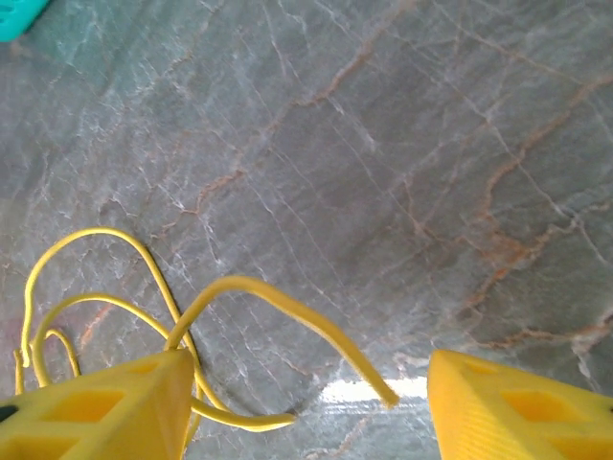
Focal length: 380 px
**Question:** What distance is the teal basket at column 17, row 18 from the camera at?
**Answer:** 19.5 cm

**Question:** Is the teal basket on the gripper's right or left side?
**Answer:** Left

